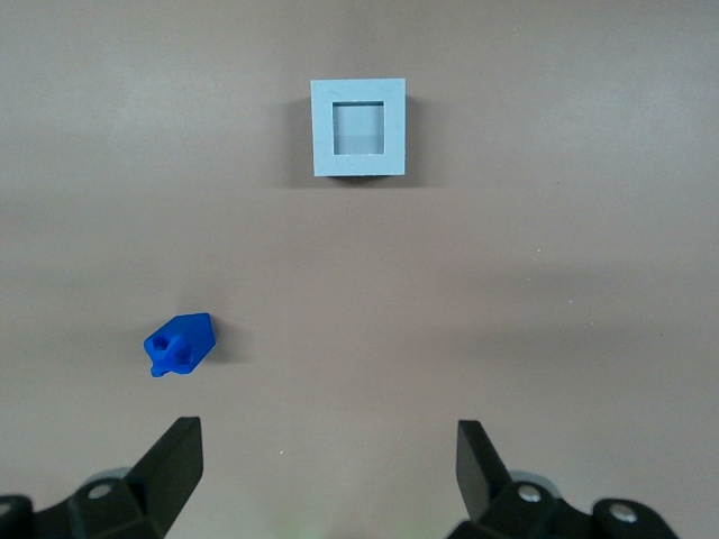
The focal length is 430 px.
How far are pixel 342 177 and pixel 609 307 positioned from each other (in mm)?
370

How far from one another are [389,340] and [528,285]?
7.35 inches

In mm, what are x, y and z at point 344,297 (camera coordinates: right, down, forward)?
(-25, 33, 541)

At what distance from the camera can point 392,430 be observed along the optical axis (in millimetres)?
583

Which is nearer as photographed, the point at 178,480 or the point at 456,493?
the point at 178,480

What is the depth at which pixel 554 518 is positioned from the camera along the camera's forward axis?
0.089 meters

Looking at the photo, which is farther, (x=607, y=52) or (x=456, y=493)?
(x=456, y=493)

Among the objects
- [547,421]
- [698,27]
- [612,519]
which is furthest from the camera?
[547,421]

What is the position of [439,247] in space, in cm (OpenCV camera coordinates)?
(9.1, -2.7, 52.6)

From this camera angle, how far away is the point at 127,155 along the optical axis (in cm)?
50.3

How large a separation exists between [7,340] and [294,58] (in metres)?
0.512

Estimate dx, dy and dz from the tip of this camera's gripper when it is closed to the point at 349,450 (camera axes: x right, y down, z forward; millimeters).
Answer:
(-10, 194, 435)

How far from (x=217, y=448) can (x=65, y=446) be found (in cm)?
21.0

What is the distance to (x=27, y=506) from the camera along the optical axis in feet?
0.400

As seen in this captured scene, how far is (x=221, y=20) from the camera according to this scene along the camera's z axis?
47.1 cm

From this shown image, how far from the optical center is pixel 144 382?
570mm

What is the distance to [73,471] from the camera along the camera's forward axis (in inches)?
23.62

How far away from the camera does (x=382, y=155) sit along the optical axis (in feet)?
1.401

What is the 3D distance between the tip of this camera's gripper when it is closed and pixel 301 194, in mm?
391

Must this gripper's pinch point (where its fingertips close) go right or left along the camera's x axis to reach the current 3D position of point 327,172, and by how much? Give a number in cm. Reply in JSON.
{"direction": "left", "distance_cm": 2.8}

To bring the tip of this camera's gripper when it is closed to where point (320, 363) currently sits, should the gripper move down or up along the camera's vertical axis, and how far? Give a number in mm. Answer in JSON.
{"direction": "down", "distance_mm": 67}

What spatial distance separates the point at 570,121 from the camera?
0.492 m

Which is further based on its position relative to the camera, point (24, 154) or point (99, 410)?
point (99, 410)

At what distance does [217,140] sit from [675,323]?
0.609m

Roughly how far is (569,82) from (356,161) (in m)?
0.264

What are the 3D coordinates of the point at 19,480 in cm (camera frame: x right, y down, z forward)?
(-48.4, 29.5, 60.3)

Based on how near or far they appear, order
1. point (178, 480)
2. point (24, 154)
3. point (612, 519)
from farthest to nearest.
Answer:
1. point (24, 154)
2. point (178, 480)
3. point (612, 519)
